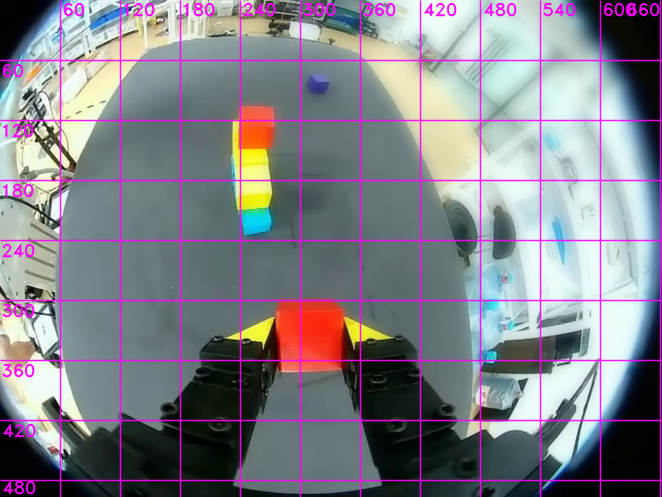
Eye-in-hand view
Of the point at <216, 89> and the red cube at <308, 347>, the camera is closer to the red cube at <308, 347>.
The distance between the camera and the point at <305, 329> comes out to 9.3 cm.
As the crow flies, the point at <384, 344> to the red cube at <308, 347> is 3.5 cm.
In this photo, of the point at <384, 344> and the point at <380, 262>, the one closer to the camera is the point at <384, 344>.
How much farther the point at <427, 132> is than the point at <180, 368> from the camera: 161.1 cm.
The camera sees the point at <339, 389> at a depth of 22.4 cm.
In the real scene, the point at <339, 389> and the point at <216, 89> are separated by 51.9 cm, point to point.
